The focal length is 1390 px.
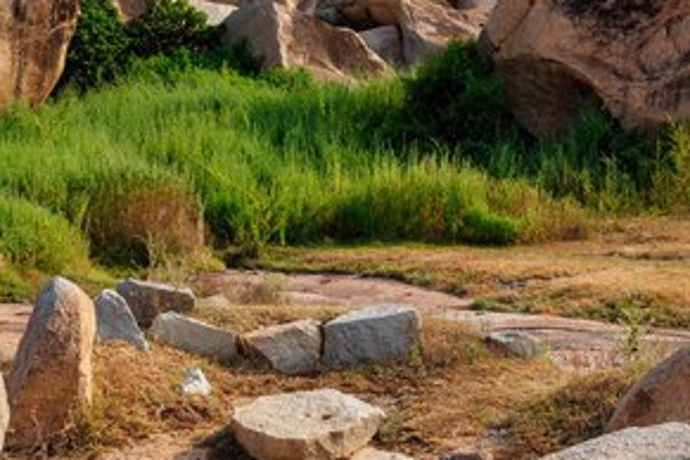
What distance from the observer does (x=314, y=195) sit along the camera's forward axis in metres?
10.1

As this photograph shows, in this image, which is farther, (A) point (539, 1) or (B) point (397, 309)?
(A) point (539, 1)

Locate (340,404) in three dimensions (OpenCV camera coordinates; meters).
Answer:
(-0.02, 0.58, 4.60)

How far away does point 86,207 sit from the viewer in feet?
28.8

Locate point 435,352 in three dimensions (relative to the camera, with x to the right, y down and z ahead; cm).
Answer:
(35, 48, 543)

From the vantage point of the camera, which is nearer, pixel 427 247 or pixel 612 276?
pixel 612 276

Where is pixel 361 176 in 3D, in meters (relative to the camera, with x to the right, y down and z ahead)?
(0.13, -0.41, 10.77)

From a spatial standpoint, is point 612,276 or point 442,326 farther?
point 612,276

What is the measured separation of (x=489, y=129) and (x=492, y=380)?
744cm

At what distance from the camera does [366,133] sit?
40.6ft

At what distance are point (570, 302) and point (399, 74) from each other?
7.11 meters

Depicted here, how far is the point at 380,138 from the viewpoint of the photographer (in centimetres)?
1231

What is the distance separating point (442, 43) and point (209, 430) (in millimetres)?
12961

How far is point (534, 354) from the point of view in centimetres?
555

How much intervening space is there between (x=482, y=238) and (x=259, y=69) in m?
5.58

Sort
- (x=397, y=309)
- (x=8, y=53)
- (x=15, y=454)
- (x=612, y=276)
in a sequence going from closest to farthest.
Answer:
(x=15, y=454)
(x=397, y=309)
(x=612, y=276)
(x=8, y=53)

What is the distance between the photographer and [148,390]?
190 inches

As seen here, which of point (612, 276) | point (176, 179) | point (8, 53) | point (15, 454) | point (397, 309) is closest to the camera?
point (15, 454)

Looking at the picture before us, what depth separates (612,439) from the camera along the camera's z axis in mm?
3502

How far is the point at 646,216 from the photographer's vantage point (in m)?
10.5

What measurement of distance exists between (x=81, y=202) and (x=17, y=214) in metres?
0.76

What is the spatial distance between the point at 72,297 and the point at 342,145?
751 cm

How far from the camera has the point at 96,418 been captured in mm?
4538
